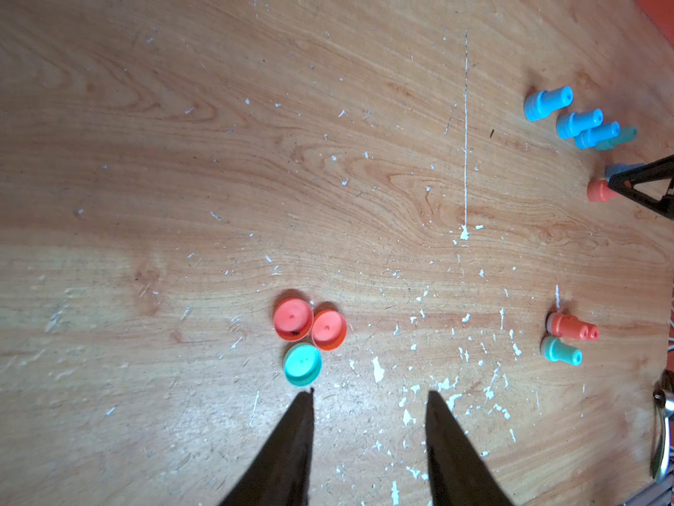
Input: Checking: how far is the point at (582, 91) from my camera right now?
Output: 32.8cm.
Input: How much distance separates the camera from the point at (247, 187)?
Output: 18.7cm.
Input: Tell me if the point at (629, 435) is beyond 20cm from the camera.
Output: Yes.
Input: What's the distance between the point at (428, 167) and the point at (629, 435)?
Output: 56.0cm.
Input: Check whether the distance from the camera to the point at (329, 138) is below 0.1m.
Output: No.
